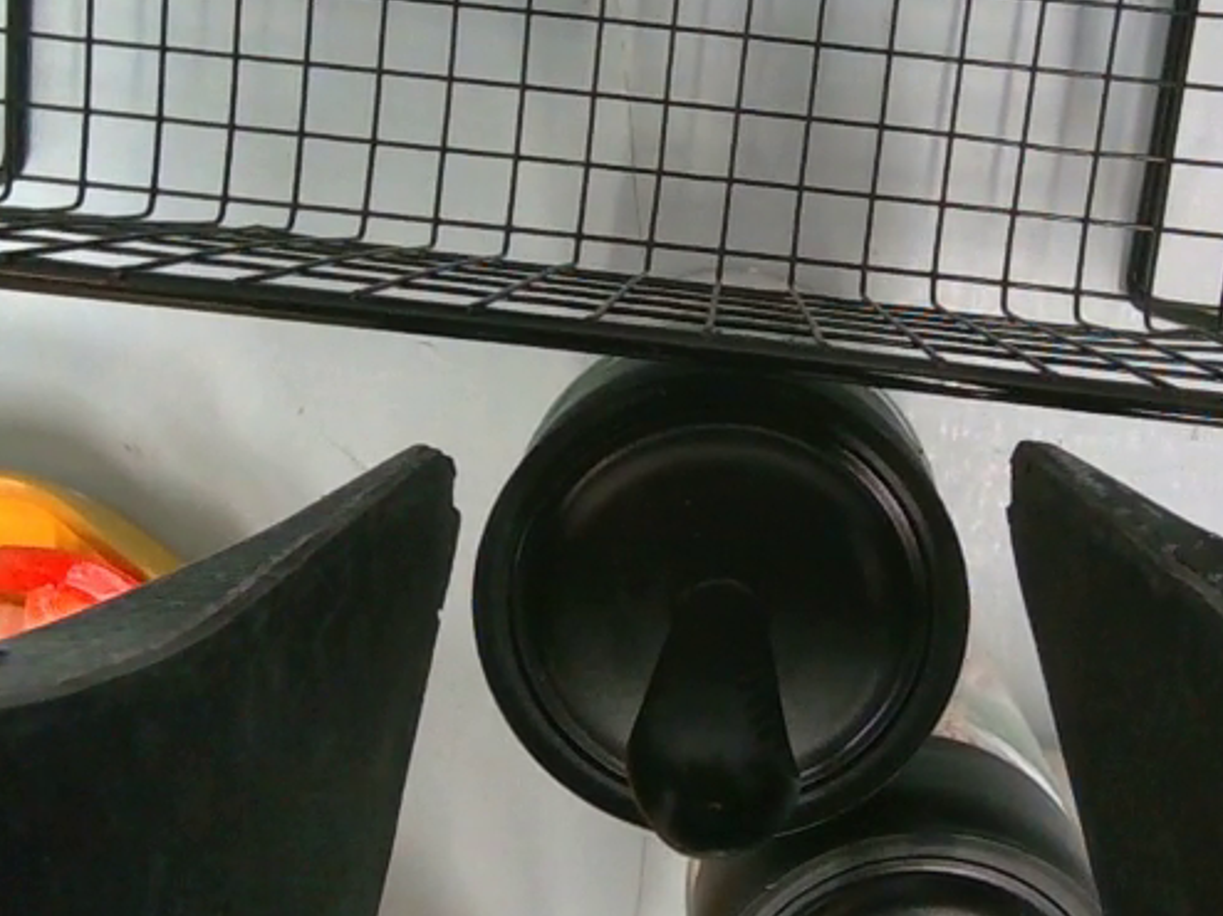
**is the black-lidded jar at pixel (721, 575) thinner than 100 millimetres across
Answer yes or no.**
yes

